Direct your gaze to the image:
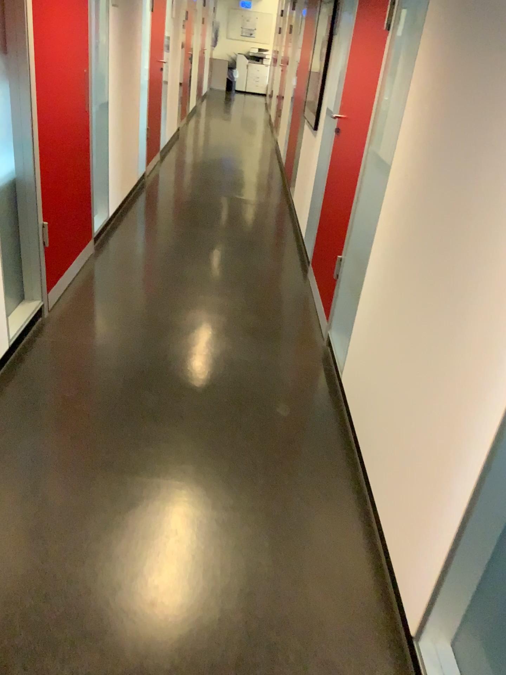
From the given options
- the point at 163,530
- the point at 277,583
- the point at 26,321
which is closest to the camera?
the point at 277,583

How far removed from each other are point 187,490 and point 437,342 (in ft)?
3.33

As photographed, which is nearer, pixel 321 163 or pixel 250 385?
pixel 250 385

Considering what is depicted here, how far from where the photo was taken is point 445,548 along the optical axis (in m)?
1.32

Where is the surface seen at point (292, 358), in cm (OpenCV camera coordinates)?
(21, 15, 287)

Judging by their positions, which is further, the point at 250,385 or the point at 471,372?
the point at 250,385

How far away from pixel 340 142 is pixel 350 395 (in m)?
1.55

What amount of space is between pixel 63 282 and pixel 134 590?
2.07m

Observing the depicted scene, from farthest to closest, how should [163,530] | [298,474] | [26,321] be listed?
[26,321] > [298,474] > [163,530]

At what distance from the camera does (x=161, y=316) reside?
3.11m

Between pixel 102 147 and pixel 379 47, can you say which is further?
pixel 102 147

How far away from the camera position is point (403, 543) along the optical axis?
1597mm

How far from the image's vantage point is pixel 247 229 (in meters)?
4.73

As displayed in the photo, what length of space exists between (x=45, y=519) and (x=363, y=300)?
1421 millimetres

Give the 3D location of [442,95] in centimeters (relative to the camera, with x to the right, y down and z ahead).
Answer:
(56, -69, 165)

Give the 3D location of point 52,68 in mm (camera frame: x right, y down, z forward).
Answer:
(-946, -1241, 2660)

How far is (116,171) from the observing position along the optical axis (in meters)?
4.43

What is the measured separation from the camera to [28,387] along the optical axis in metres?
2.37

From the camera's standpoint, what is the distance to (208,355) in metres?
2.80

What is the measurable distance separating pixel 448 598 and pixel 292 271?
111 inches

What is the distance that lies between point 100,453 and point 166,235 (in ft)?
8.44

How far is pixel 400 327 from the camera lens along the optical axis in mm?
1805

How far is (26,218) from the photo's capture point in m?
2.70
